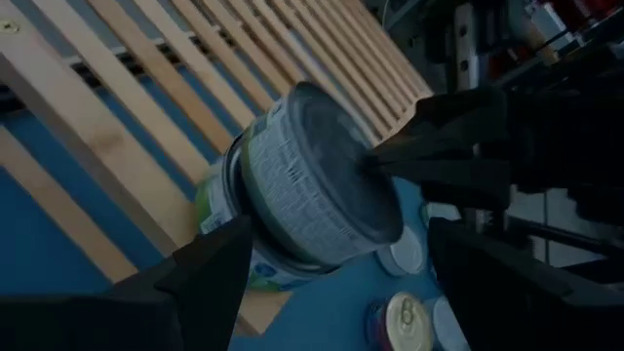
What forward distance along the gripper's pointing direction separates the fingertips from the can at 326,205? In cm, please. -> 1.4 cm along the approach axis.
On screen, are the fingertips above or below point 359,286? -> In the photo, the fingertips are above point 359,286.
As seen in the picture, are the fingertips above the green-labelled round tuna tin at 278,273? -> Yes.
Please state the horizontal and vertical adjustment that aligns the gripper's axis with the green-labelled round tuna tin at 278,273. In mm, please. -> You'd move 26 mm left and 34 mm down.
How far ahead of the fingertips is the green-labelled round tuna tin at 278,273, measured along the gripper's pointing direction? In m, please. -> 0.023 m more.
